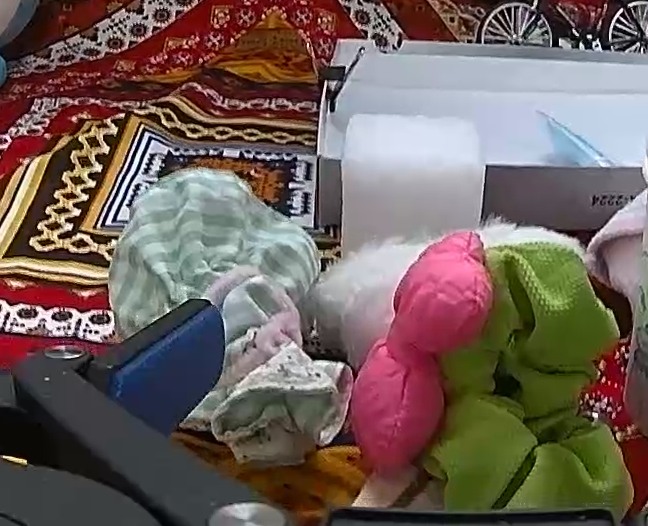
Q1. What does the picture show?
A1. Soft fabric items, a white roll and an open box sit on a patterned red cloth, with dark gripper parts in the foreground.

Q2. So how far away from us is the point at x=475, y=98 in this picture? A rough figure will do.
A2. 0.51 metres

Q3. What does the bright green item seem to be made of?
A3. It seems to be made of soft, textured fabric.

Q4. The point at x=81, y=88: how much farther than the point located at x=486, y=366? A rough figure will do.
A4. 0.30 metres

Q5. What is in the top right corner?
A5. Part of a miniature bicycle

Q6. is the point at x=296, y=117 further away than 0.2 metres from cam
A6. yes

